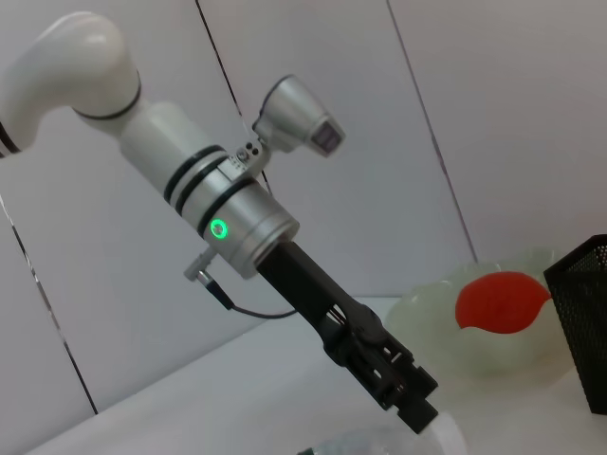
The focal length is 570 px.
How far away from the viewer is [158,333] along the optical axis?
0.990m

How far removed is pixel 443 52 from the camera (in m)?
0.641

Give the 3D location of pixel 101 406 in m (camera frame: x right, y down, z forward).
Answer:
(-0.341, 0.292, 0.952)

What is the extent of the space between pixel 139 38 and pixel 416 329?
2.241 feet

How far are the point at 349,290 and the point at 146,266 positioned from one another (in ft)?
1.139

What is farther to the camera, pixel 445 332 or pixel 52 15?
pixel 52 15

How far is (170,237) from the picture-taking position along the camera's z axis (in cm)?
99.5

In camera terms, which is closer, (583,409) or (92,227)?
(583,409)

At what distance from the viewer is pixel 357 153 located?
81.5cm

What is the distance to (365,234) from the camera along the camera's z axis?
86.6 centimetres

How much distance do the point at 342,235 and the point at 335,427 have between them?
41.7cm

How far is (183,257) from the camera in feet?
3.293

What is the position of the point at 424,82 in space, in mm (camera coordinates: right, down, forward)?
(134, -171, 677)

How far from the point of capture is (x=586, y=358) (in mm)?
398

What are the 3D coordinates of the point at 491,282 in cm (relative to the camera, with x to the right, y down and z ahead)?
(17.7, 5.2, 56.3)

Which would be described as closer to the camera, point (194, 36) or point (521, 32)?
point (521, 32)

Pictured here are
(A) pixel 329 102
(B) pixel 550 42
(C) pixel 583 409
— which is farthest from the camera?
(A) pixel 329 102

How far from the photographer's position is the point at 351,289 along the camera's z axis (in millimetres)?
947

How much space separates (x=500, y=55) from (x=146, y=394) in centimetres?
68.5

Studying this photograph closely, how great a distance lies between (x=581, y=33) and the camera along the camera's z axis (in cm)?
51.9

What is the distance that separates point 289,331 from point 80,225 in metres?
0.382

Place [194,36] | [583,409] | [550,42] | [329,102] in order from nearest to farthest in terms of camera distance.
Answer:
[583,409], [550,42], [329,102], [194,36]

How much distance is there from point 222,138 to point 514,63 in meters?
0.571
